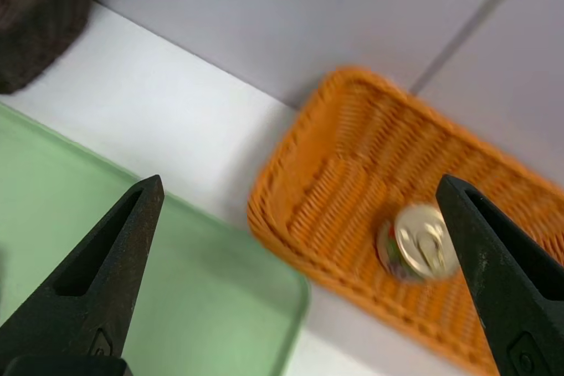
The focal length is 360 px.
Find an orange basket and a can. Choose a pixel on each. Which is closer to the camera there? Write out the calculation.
Orange basket: at (367, 153), depth ≈ 36.5 cm
Can: at (413, 242), depth ≈ 30.5 cm
Compare the depths: 30.5 < 36.5
Closer to the camera: can
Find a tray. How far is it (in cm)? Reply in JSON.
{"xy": [14, 192], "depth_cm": 28.6}
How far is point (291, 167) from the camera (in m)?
0.285
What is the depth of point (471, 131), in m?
0.334
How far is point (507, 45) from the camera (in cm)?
26.5
